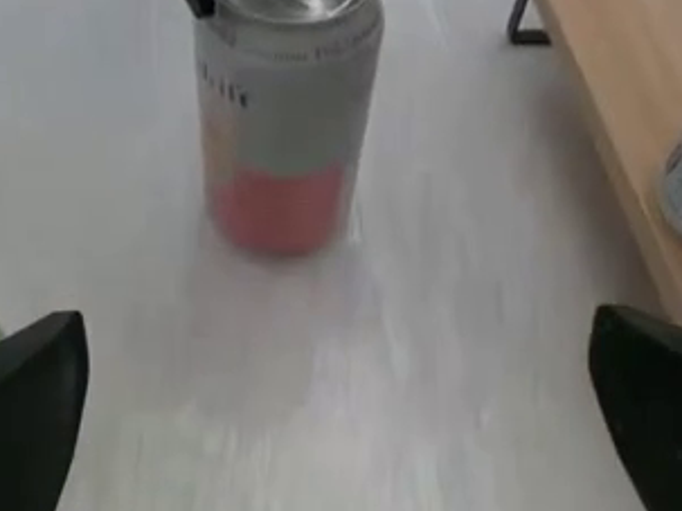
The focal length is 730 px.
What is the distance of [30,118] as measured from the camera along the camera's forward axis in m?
0.354

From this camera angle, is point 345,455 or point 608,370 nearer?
point 608,370

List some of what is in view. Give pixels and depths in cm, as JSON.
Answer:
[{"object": "shelf", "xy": [656, 77], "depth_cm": 34.4}]

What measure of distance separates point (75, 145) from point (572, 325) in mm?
243

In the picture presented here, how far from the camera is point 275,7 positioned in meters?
0.228

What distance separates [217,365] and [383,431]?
0.228 ft

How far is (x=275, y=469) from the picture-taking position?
269 millimetres

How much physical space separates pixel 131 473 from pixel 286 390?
0.216 feet

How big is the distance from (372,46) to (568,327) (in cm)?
14.9

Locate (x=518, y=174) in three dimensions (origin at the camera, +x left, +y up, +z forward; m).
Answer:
(-0.086, 0.040, 0.364)

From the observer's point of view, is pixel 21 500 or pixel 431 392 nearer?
pixel 21 500

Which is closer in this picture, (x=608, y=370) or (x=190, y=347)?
(x=608, y=370)

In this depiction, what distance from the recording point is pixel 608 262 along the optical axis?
339mm

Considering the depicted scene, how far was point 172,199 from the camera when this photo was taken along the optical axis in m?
0.334

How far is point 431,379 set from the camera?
0.297 metres

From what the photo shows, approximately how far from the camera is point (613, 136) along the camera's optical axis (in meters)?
0.321

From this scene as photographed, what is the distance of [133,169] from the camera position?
0.342 m

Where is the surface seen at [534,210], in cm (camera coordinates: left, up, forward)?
(-9.0, 2.1, 35.2)
